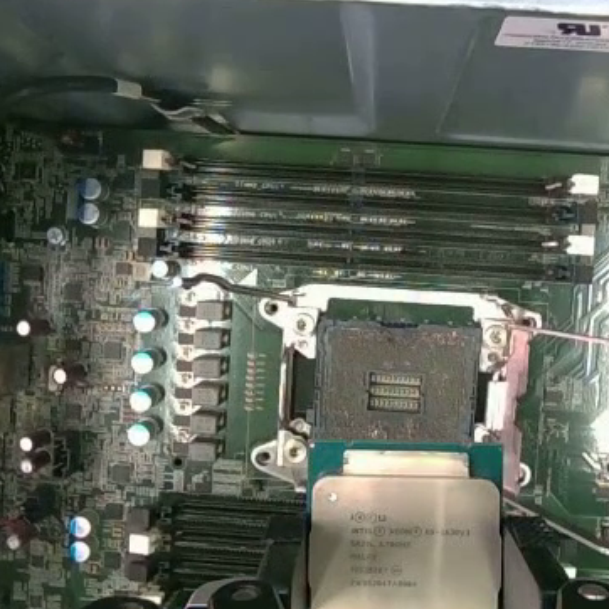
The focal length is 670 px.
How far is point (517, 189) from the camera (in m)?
0.241
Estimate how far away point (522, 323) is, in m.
0.245
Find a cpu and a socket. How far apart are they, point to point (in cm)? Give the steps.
Cpu: pixel (404, 564), depth: about 14.6 cm
Socket: pixel (399, 381), depth: about 24.3 cm
Gap in the image plane: about 2.7 cm
Depth gap = 24.3 - 14.6 = 9.7 cm
Distance = sqrt(gap in the image plane^2 + depth gap^2) = sqrt(2.7^2 + 9.7^2) = 10.1 cm
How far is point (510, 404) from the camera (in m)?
0.234
